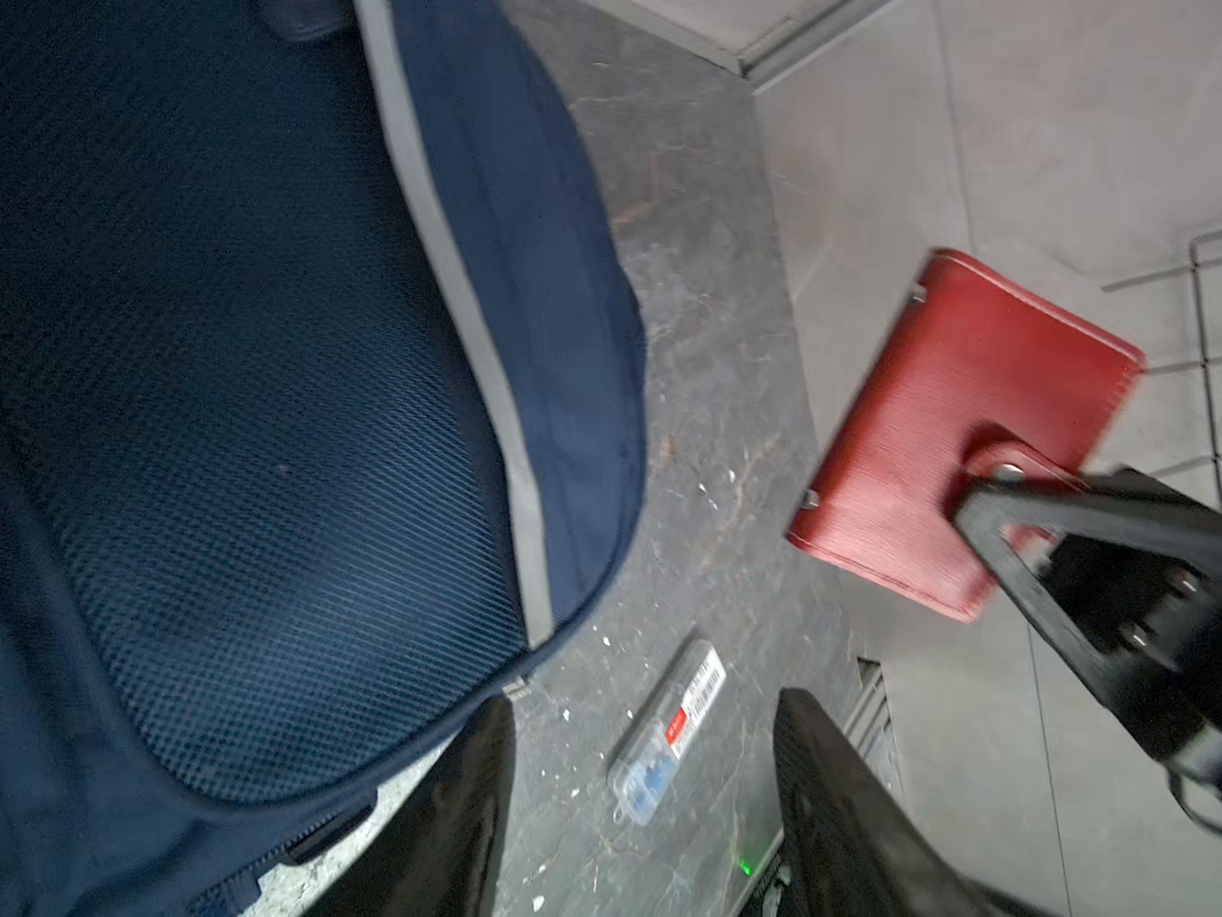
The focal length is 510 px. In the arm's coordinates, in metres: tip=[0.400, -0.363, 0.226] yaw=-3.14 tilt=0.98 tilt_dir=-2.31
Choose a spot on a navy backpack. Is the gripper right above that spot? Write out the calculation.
Navy backpack: pixel (279, 332)
Spot straight below the gripper: (646, 734)
Offset right in the image ~ -0.049 m
Offset up in the image ~ 0.086 m
Image right, in the arm's axes = (cos(yaw), sin(yaw)) = (cos(-3.14), sin(-3.14)) = (-1.000, -0.002)
Image up, in the arm's axes = (-sin(yaw), cos(yaw)) = (0.002, -1.000)
Move = offset right * image right + offset up * image up = -0.049 * (-1.000, -0.002) + 0.086 * (0.002, -1.000) = (0.049, -0.086) m
Goal = tip + move = (0.400, -0.363) + (0.049, -0.086) = (0.449, -0.449) m
Distance to move = sqrt(0.049**2 + (-0.086)**2) = 0.099 m
Lined up (within 0.02 m)? 0.099 >= 0.02, so no
